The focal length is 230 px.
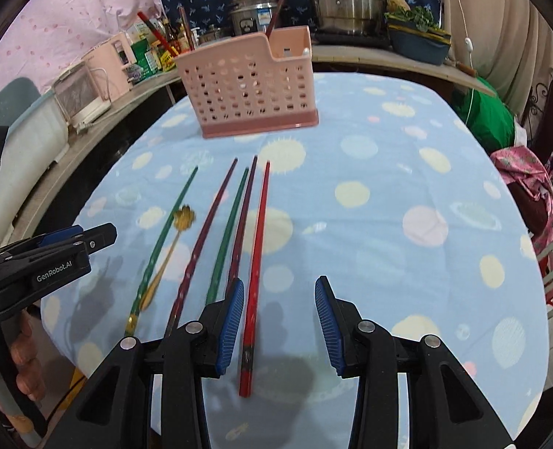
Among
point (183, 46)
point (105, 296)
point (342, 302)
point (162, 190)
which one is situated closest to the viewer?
point (342, 302)

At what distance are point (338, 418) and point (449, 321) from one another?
109mm

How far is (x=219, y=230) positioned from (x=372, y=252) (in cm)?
14.2

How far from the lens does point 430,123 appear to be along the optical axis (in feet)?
0.92

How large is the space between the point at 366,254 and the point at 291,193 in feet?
0.32

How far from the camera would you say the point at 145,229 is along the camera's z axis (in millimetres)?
238

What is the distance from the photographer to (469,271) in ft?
0.47

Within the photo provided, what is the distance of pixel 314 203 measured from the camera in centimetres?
21.7

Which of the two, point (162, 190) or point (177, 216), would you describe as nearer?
point (177, 216)

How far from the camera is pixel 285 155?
0.27 meters

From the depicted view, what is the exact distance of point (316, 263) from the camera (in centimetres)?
17.9

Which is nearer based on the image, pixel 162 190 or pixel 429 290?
pixel 429 290

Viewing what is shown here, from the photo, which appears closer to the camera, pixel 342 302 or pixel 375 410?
pixel 375 410

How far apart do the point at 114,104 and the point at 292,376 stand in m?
0.83

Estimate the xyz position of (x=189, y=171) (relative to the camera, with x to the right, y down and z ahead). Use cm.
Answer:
(-11.9, -7.2, 28.9)

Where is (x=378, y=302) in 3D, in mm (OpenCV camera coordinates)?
(76, 58, 150)

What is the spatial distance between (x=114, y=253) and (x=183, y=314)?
13.8 centimetres

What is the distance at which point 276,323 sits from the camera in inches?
6.12

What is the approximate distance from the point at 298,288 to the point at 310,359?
0.06 metres

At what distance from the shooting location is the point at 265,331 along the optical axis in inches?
6.03

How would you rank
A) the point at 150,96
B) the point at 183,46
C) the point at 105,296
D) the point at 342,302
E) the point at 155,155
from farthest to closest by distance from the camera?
the point at 183,46 > the point at 150,96 > the point at 155,155 > the point at 105,296 > the point at 342,302

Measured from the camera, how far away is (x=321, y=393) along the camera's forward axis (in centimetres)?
11.8

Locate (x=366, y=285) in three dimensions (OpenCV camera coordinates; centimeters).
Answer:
(6.9, 4.6, 16.0)
